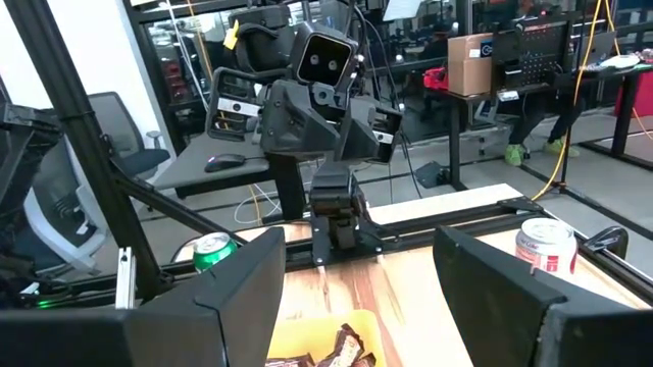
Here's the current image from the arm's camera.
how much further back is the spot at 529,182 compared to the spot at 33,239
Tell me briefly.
Around 3.8 feet deeper.
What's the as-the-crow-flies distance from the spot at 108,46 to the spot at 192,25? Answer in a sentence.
It's about 2.5 feet.
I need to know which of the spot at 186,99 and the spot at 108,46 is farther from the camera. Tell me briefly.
the spot at 186,99
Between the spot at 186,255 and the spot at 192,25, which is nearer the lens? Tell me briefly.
The spot at 186,255, I think.
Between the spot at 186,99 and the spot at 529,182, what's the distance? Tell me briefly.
roughly 10.8 feet
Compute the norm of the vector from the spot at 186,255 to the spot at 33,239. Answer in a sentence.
They're about 3.7 feet apart.
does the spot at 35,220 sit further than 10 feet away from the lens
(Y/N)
N
